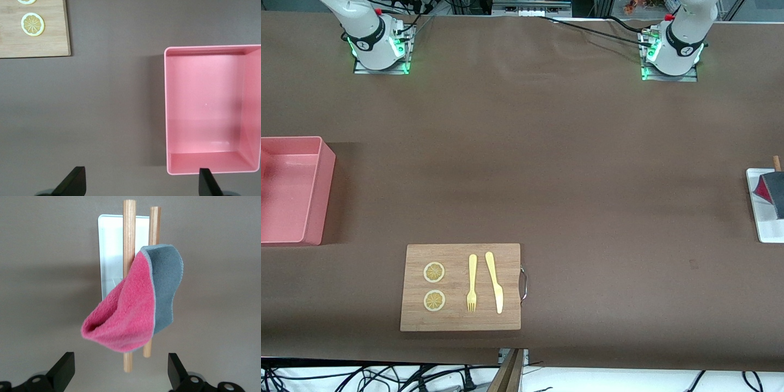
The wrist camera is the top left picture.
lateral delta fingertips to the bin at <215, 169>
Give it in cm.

It's 17.0 cm right.

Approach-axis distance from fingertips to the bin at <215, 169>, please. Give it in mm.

About 330 mm along the axis.

